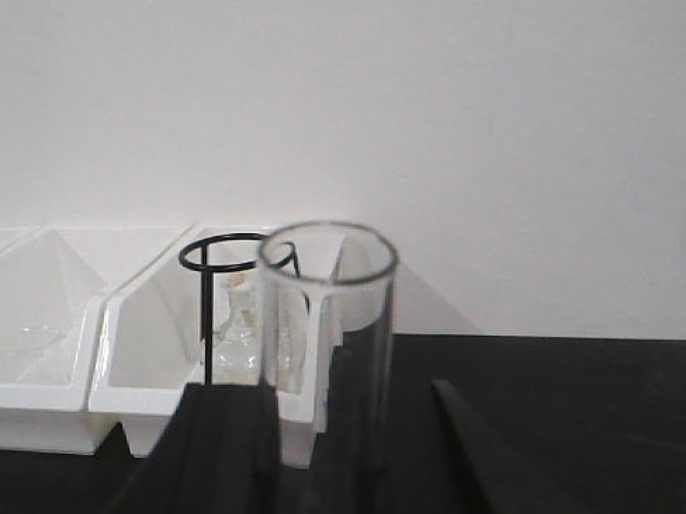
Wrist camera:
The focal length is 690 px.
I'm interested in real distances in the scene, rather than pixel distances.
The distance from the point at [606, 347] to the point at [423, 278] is 17 centimeters.
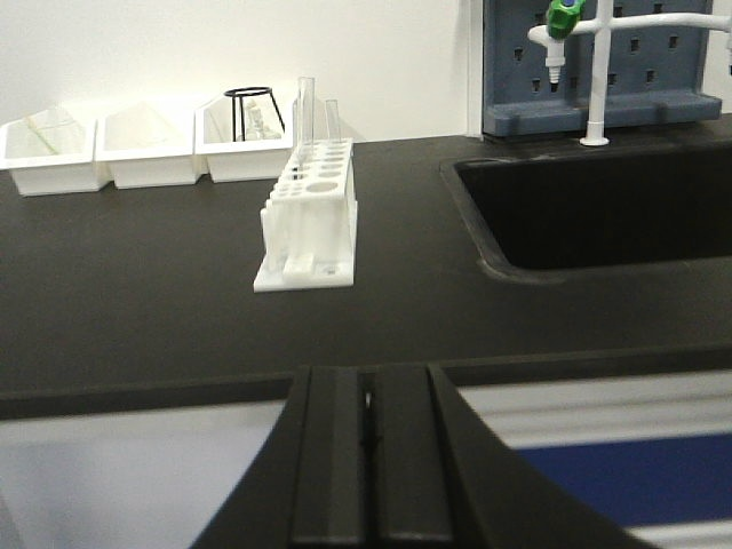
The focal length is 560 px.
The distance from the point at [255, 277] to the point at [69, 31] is 74 centimeters.
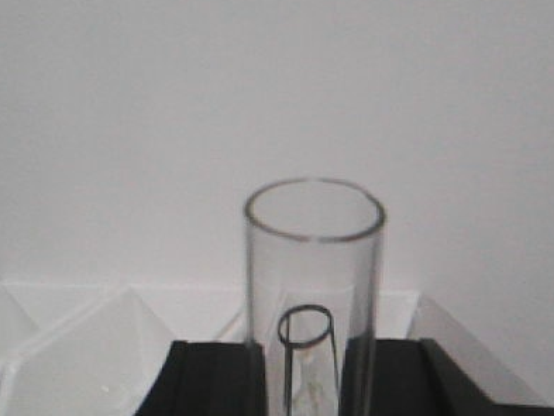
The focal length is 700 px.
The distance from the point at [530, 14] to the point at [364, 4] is 14 centimeters.
